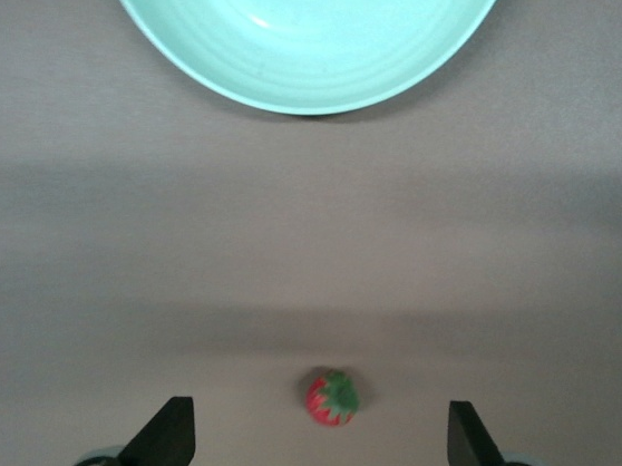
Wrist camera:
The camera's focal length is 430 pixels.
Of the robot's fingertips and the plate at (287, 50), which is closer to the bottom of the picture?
the robot's fingertips

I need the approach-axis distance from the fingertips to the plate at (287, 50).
2.8 inches

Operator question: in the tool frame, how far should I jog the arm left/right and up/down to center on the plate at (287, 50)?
0.8 inches to the left / 6.5 inches up

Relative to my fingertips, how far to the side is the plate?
0.8 inches to the left

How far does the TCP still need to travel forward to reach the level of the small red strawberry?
3.5 inches

